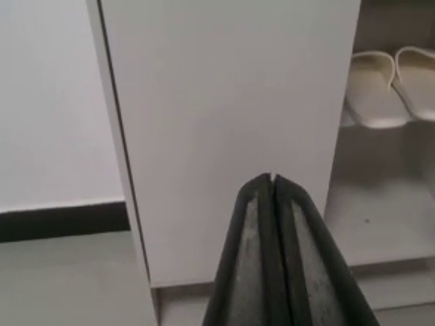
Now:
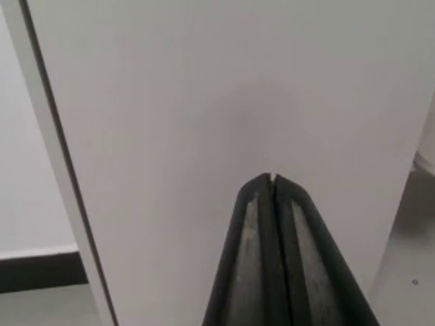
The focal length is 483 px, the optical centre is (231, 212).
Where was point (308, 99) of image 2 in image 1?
[273, 66]
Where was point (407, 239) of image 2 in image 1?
[363, 190]
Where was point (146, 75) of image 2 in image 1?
[176, 49]
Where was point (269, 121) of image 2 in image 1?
[249, 80]
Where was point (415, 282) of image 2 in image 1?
[367, 220]
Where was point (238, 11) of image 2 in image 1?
[229, 12]
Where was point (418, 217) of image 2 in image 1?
[374, 174]
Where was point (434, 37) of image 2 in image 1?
[348, 28]
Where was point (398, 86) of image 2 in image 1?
[329, 58]
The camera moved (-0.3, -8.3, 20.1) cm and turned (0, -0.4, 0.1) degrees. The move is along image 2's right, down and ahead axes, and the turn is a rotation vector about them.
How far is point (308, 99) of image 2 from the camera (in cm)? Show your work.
In image 1: (273, 66)
Lens distortion: small
Corrected for the turn = (273, 66) rotated by (0, 0.4, -0.1) degrees = (276, 66)
Shift in y = 66 - 99 = -33 px
Pixels from centre = 66 - 212 = -146 px
Depth = (focal length · move down - pixels from centre · move ahead) / shift = (483 · (-8.3) - (-146) · 20.1) / (-33) = (-4008.9 - (-2934.6)) / (-33) = -1074.3 / (-33) = 32.6 cm
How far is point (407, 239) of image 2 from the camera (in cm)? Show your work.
In image 1: (363, 190)
Lens distortion: small
Corrected for the turn = (363, 190) rotated by (0, 0.4, -0.1) degrees = (367, 190)
Shift in y = 190 - 239 = -49 px
Pixels from centre = 190 - 212 = -22 px
Depth = (focal length · move down - pixels from centre · move ahead) / shift = (483 · (-8.3) - (-22) · 20.1) / (-49) = (-4008.9 - (-442.2)) / (-49) = -3566.7 / (-49) = 72.8 cm
